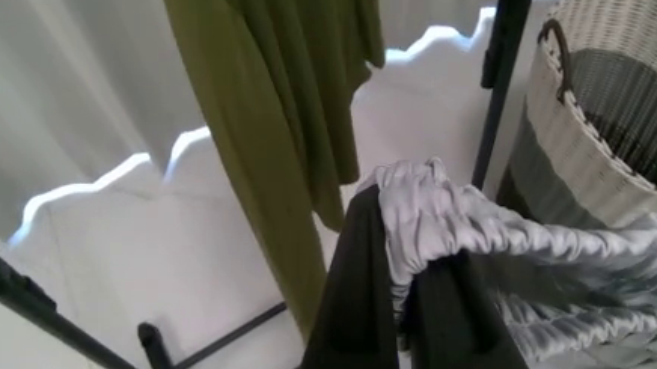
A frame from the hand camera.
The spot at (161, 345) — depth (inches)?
39.9 inches.
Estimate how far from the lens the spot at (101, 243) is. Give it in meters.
1.214 meters.
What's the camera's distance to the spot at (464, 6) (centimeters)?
150.2 centimeters.
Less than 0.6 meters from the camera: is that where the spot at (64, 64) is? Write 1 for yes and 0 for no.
0
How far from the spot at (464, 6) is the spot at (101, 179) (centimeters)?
115.8 centimeters.
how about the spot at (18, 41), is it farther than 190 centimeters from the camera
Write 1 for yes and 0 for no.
0
